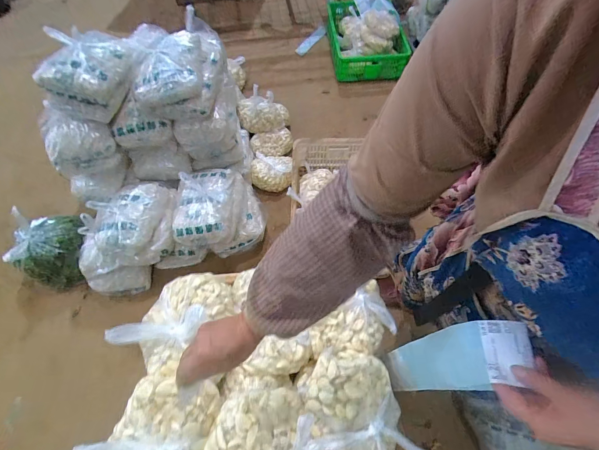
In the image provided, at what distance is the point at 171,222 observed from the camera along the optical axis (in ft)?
3.375

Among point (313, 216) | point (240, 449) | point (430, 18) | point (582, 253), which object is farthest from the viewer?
point (430, 18)

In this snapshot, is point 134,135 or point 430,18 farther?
point 430,18

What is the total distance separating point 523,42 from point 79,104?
1129 mm

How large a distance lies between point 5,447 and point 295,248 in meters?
1.244

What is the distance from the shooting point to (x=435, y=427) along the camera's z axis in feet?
2.997

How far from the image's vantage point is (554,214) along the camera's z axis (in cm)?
19.7

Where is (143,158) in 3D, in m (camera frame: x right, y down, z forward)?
(-0.570, -0.241, 1.077)

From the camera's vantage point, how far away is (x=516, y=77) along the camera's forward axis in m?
0.167

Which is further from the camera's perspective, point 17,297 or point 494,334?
point 17,297

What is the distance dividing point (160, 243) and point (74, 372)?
0.537 m

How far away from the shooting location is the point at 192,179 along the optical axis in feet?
3.407

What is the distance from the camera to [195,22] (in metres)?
1.104

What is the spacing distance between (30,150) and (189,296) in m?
1.304

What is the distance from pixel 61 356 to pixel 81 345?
6.0 cm

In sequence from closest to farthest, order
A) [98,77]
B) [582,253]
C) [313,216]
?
[582,253] → [313,216] → [98,77]

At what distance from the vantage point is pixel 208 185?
1.032 metres

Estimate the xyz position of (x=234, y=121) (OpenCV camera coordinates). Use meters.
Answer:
(-0.251, -0.396, 1.138)

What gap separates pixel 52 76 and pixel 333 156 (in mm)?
994

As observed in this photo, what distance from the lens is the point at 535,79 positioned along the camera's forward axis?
0.529ft

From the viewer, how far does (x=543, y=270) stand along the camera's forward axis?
0.730 feet

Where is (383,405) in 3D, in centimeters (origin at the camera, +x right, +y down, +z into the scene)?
(14.1, 30.2, 48.5)

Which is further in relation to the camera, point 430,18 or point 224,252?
point 430,18
